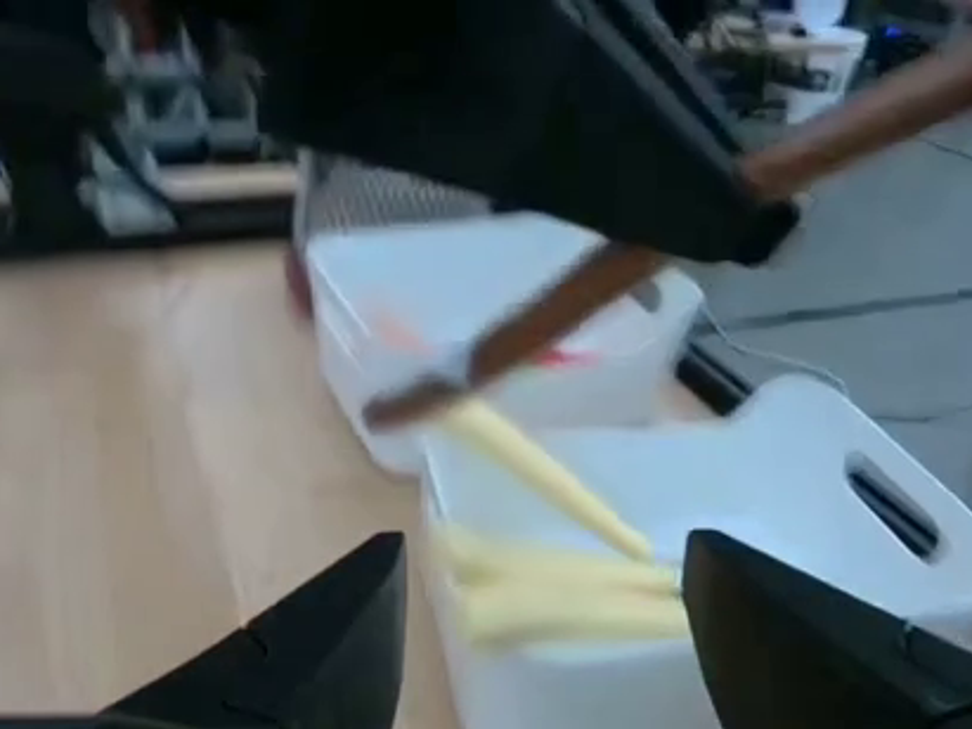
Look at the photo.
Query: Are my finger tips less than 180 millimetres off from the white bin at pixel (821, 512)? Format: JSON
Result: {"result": false}
